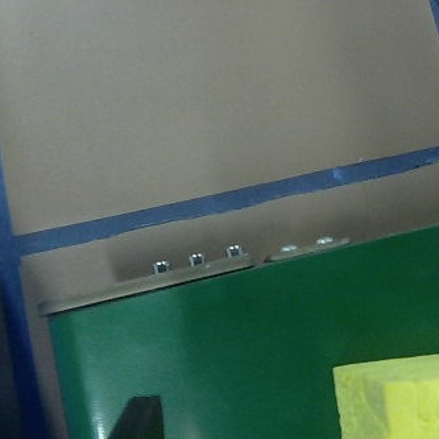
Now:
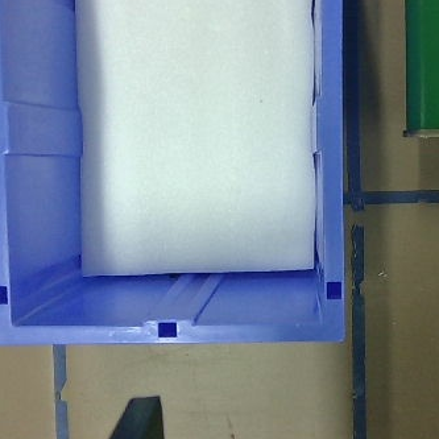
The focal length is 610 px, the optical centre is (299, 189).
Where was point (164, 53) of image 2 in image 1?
out of view
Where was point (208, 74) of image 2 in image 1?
out of view
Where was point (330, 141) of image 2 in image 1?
out of view
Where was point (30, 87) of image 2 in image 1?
out of view
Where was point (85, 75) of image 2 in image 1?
out of view
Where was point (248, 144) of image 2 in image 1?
out of view
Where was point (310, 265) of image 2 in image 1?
out of view
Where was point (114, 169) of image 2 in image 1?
out of view
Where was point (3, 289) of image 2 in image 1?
out of view
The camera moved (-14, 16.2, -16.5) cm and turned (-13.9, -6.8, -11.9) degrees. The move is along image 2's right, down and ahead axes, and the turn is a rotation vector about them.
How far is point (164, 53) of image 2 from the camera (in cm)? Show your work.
In image 1: out of view, so can't triangulate
Estimated depth ≈ 44.1 cm
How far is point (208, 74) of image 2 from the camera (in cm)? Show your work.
In image 1: out of view, so can't triangulate
Estimated depth ≈ 44.2 cm
